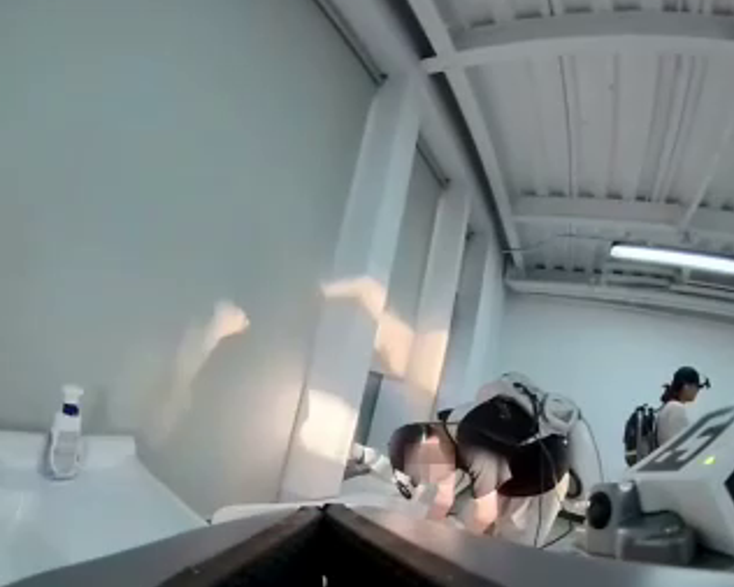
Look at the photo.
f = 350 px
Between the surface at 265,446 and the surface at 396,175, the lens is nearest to the surface at 265,446.
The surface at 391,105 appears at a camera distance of 1.63 m.
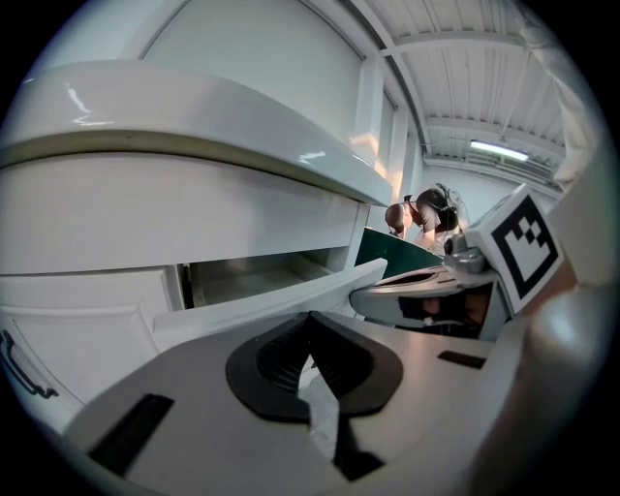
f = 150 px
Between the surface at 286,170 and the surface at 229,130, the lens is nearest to the surface at 229,130.
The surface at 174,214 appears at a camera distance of 0.09 m.
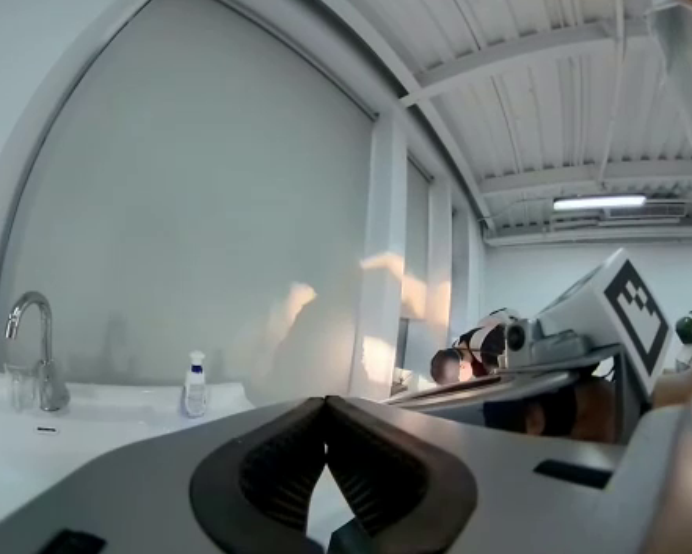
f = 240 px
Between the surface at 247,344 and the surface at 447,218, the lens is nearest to the surface at 247,344.
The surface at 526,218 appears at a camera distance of 3.38 m.
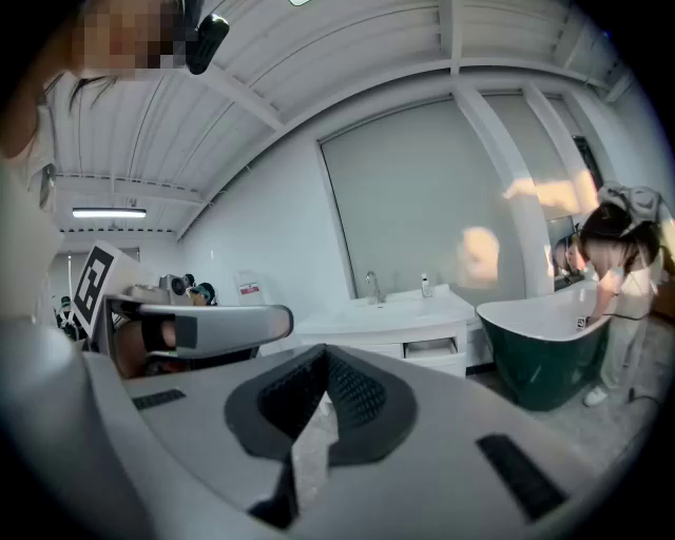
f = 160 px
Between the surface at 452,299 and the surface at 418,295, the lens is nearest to the surface at 452,299.
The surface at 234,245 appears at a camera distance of 1.89 m.
